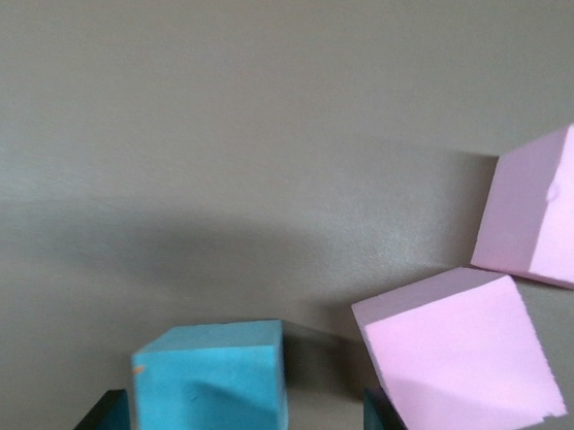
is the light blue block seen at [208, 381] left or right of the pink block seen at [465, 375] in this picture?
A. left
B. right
A. left
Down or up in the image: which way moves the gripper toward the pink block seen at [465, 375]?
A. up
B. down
A. up
